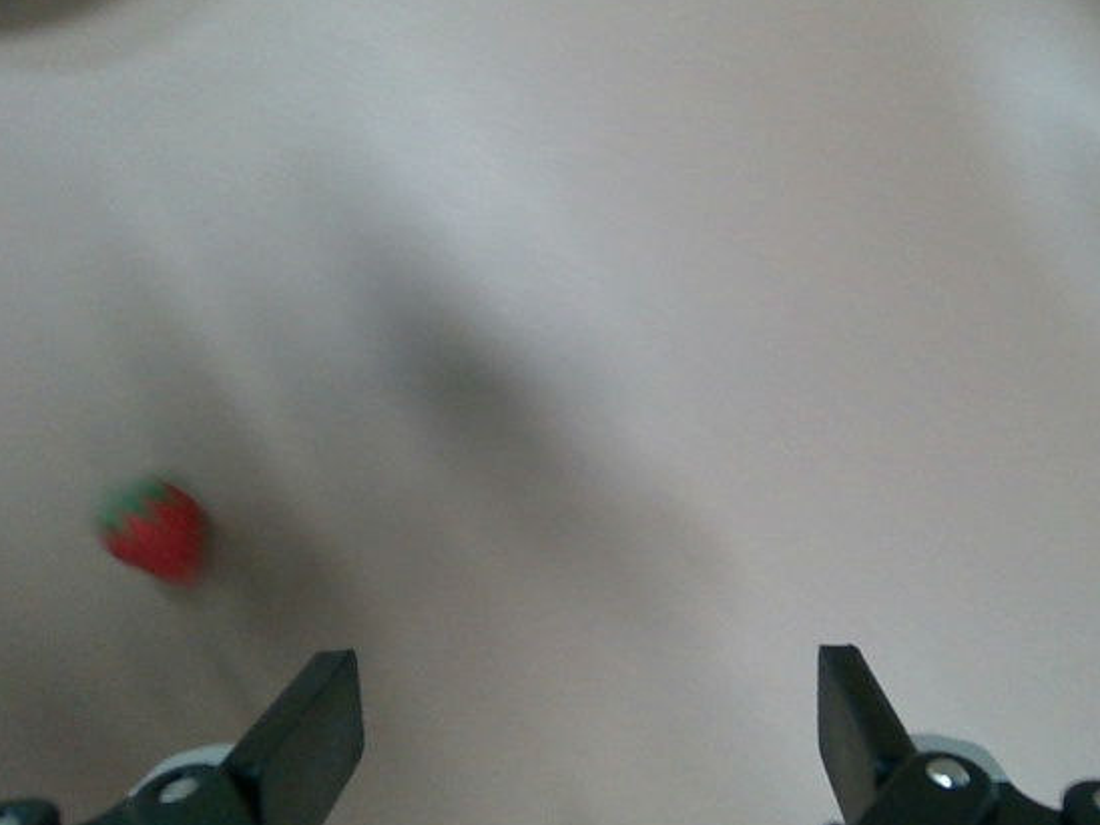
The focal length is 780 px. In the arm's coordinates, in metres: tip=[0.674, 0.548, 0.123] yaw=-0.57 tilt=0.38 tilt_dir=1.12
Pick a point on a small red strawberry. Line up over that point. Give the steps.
Small red strawberry: at (151, 522)
Spot straight below the gripper: (626, 627)
Gap right in the image ~ -0.168 m
Gap up in the image ~ 0.038 m
Image right, in the arm's axes = (cos(yaw), sin(yaw)) = (cos(-0.57), sin(-0.57)) = (0.842, -0.540)
Image up, in the arm's axes = (-sin(yaw), cos(yaw)) = (0.540, 0.842)
Move = gap right * image right + gap up * image up = -0.168 * (0.842, -0.540) + 0.038 * (0.540, 0.842) = (-0.121, 0.123) m
New position = tip + move = (0.674, 0.548) + (-0.121, 0.123) = (0.553, 0.671) m
Distance to move = sqrt((-0.121)**2 + 0.123**2) = 0.173 m
Lined up to begin with (within 0.02 m)? 0.173 >= 0.02, so no
